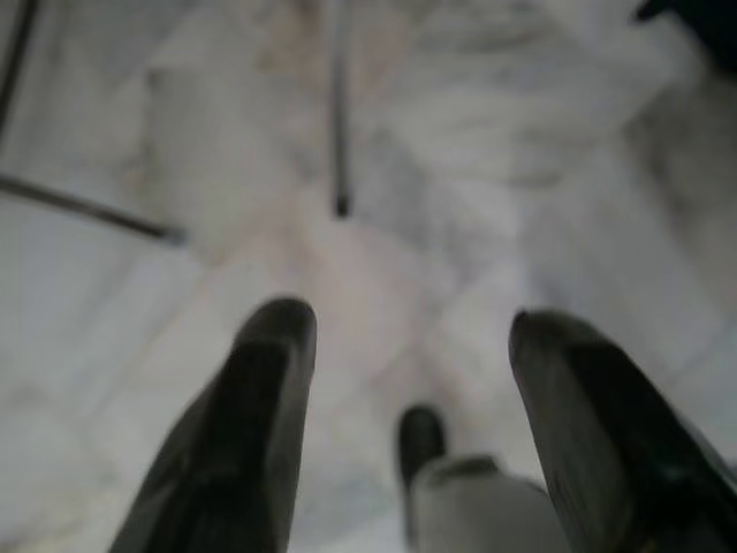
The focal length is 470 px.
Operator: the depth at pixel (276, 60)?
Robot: roughly 792 mm
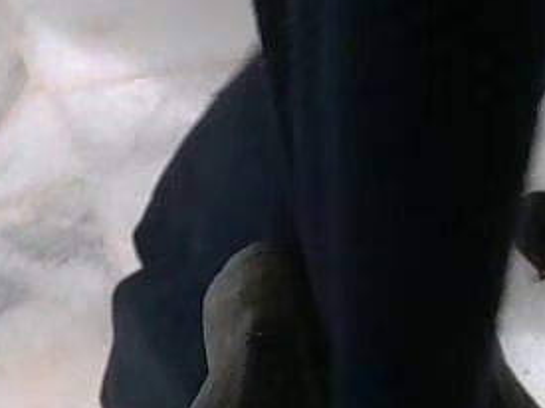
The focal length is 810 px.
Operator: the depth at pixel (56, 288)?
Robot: roughly 736 mm
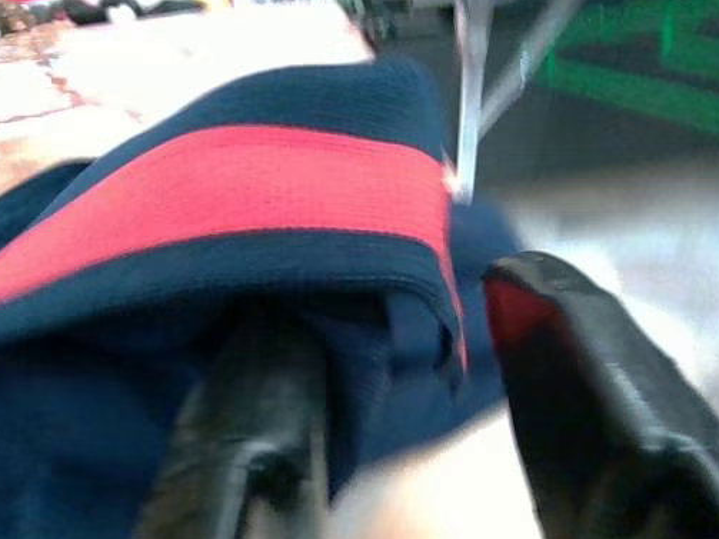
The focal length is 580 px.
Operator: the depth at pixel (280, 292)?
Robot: roughly 72 mm
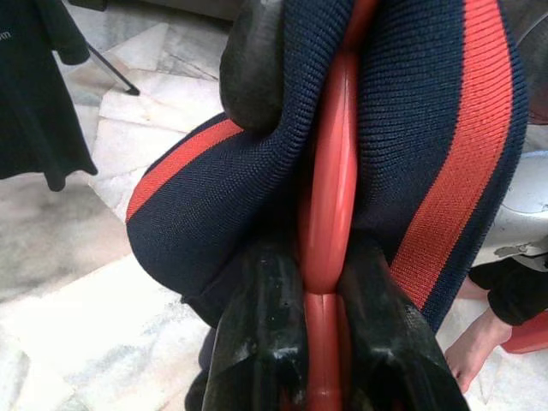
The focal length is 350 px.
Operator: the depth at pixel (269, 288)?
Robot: roughly 65 mm
